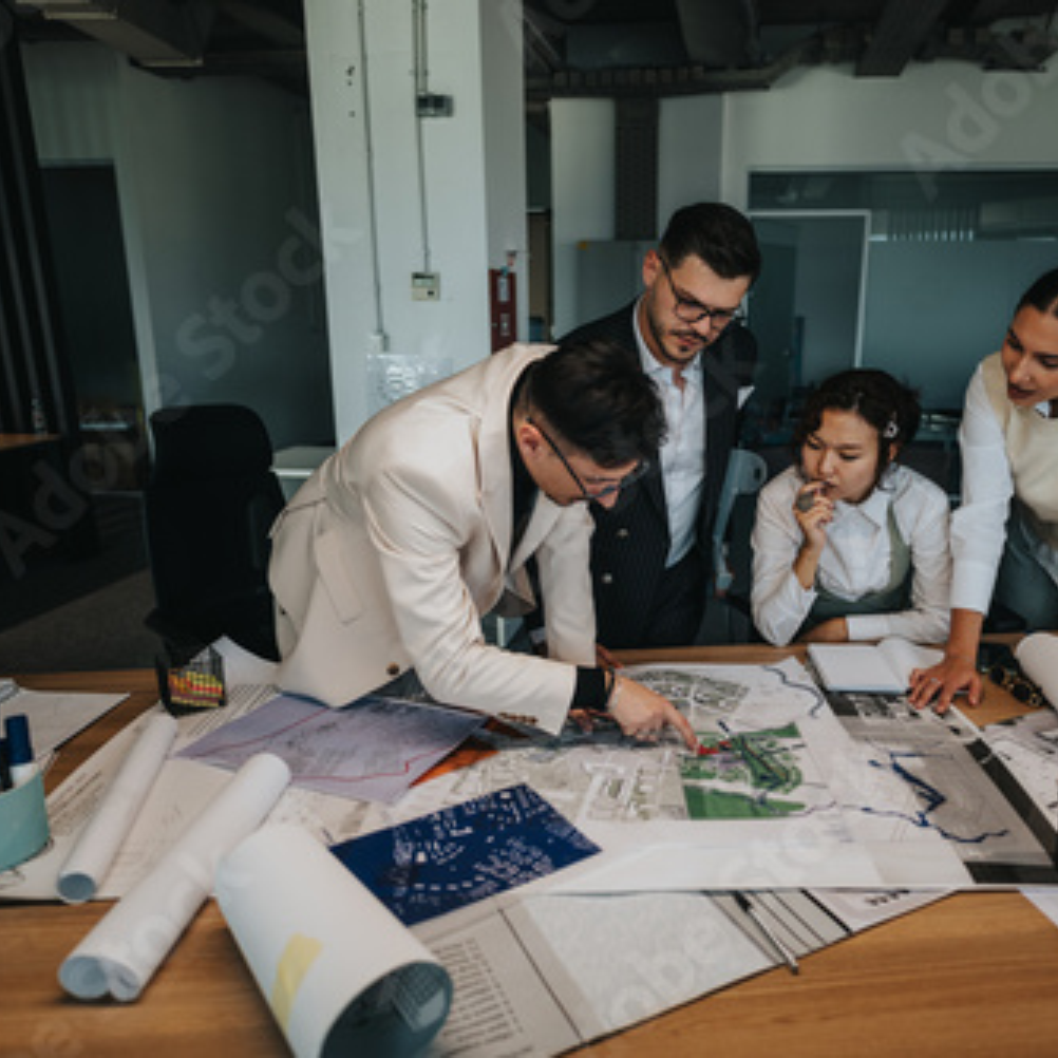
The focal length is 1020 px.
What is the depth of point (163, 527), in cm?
192.3
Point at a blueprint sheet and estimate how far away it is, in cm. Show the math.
Position in the image: (755, 793)
Edges: (369, 806), (1021, 818)
Apparent span = sqrt((1021 - 369)^2 + (818 - 806)^2) = 652 px
True span ≈ 74.6 cm
Distance from the camera = focal length * true span / apparent span = 1020 * 74.6 / 652 = 116.7 cm
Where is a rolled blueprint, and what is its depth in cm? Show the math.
Position in the image: (172, 888)
Edges: (80, 996), (280, 758)
Apparent span = sqrt((280 - 80)^2 + (996 - 758)^2) = 311 px
True span ≈ 28.3 cm
Distance from the camera = focal length * true span / apparent span = 1020 * 28.3 / 311 = 92.8 cm
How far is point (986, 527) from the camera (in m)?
1.69
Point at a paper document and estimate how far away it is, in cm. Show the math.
Position in the image: (343, 742)
Edges: (182, 752), (483, 720)
Apparent span = sqrt((483 - 182)^2 + (752 - 720)^2) = 303 px
True span ≈ 38.1 cm
Distance from the camera = focal length * true span / apparent span = 1020 * 38.1 / 303 = 128.3 cm
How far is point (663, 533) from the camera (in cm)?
188.4
